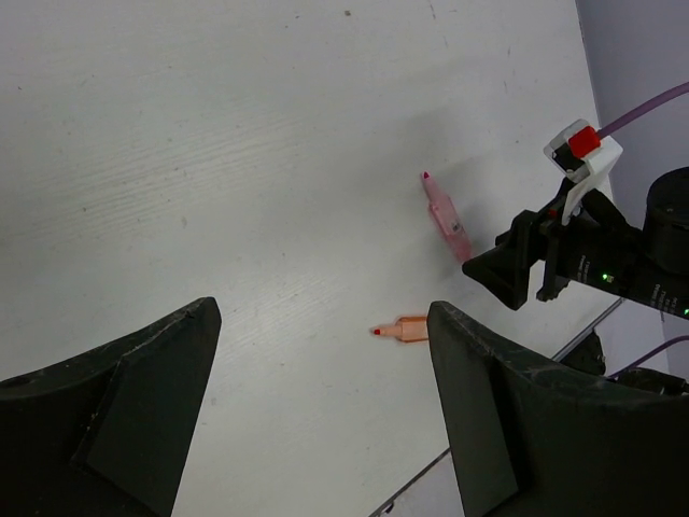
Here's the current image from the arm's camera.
[request] From where this photo was taken, how far away is the spot at (169, 395)? (Unit: mm) Write numbers in words.
[reply] one hundred ten millimetres
[request] In this picture, how far from the camera is the spot at (327, 326)? (Unit: mm) Write numbers in words.
[reply] four hundred six millimetres
[request] Tell me the distance between the spot at (146, 222) and the spot at (550, 316). (Unit: mm) Write numbers in words.
[reply] five hundred twenty-five millimetres
[request] What is the depth value of the spot at (495, 93)? (Unit: mm) Write numbers in words.
[reply] five hundred nine millimetres
[request] From where the camera sits, does the spot at (550, 316) lie nearer than the spot at (146, 222)? Yes or no?
[reply] no
[request] How far off is the spot at (38, 492) from the spot at (417, 299)? (Unit: mm) Write numbers in words.
[reply] four hundred seventeen millimetres
[request] camera to the spot at (38, 492) distance pls
(Unit: mm) Write numbers in words.
[reply] sixty-six millimetres
[request] Estimate the camera's range to the spot at (417, 299). (Unit: mm) Write numbers in words.
[reply] four hundred sixty-one millimetres
